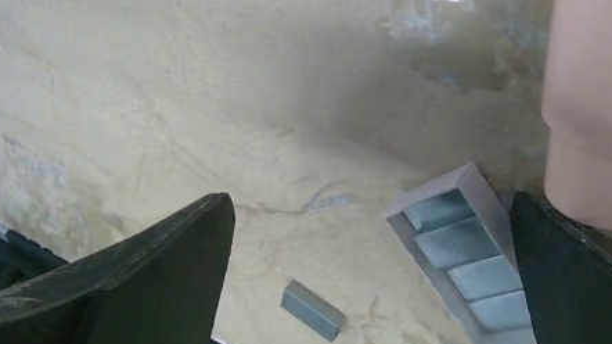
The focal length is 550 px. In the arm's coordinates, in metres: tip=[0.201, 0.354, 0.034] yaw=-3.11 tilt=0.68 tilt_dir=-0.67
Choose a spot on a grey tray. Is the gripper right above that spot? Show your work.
Grey tray: at (449, 221)
Where the gripper would land: (409, 171)
Offset right in the image ≈ 0.019 m
Offset up in the image ≈ -0.006 m
Image right, in the arm's axes = (cos(yaw), sin(yaw)) = (cos(-3.11), sin(-3.11)) = (-1.000, -0.032)
Image up, in the arm's axes = (-sin(yaw), cos(yaw)) = (0.032, -1.000)
Move = offset right × image right + offset up × image up = 0.019 × (-1.000, -0.032) + (-0.006) × (0.032, -1.000) = (-0.019, 0.005) m
Goal = tip + move = (0.201, 0.354) + (-0.019, 0.005) = (0.182, 0.359) m
Distance to move = √((-0.019)² + 0.005²) = 0.01965 m
Lined up (within 0.02 m)? 0.01965 < 0.02, so yes
